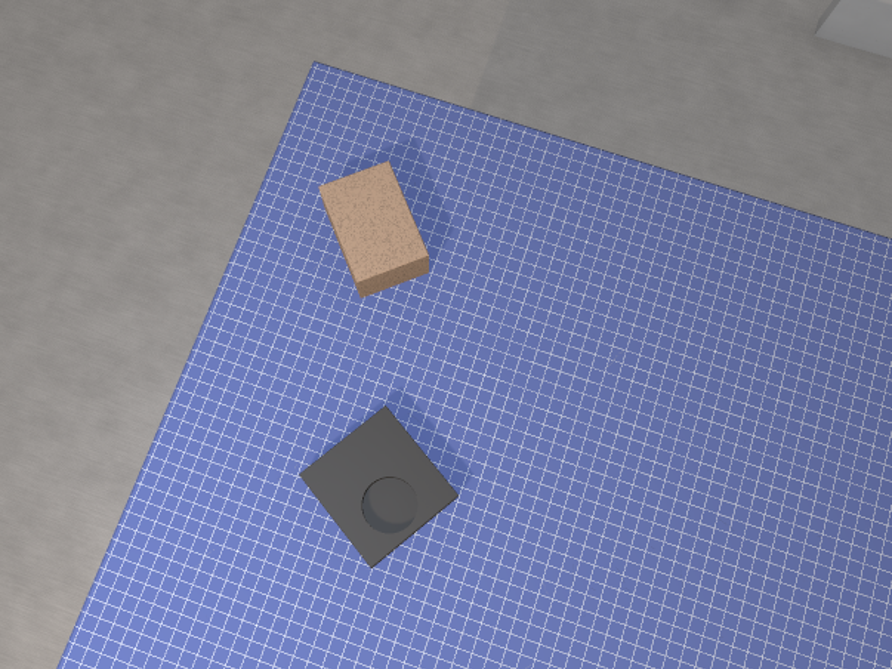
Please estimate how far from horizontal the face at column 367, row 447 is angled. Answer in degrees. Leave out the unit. 0
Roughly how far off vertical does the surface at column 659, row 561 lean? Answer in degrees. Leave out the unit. 90
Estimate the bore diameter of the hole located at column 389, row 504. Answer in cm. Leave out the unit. 3.6
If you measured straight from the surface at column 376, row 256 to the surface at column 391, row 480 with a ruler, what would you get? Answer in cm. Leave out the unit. 14.9
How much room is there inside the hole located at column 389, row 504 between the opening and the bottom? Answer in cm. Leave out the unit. 0.9
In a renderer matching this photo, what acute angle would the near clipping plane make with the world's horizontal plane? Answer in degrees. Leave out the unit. 15
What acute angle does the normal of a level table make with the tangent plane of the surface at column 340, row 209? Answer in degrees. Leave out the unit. 90
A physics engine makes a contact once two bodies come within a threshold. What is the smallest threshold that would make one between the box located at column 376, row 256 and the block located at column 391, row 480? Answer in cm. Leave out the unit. 8.3
